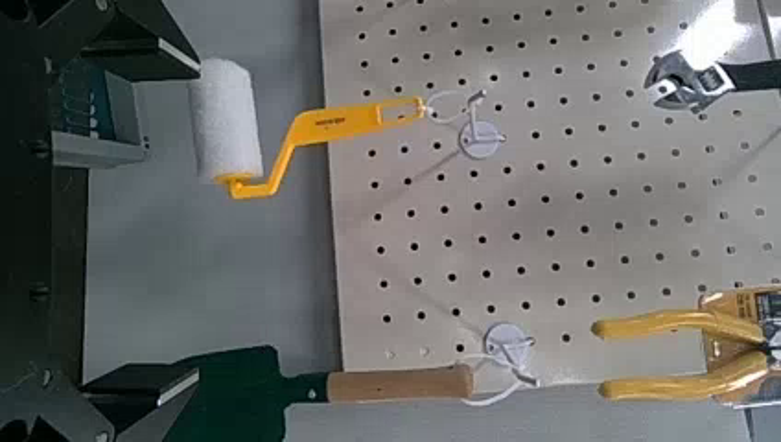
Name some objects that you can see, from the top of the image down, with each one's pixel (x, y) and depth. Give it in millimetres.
yellow paint roller: [223, 116]; 258 mm
beige pegboard: [597, 201]; 338 mm
yellow handled pliers: [761, 347]; 237 mm

